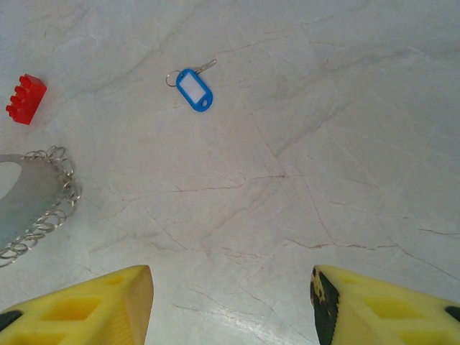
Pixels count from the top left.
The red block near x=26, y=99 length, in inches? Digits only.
2.7
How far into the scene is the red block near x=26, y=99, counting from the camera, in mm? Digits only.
391
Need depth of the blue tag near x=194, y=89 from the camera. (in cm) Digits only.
25.6
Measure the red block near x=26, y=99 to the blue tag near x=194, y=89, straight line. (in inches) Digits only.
11.3
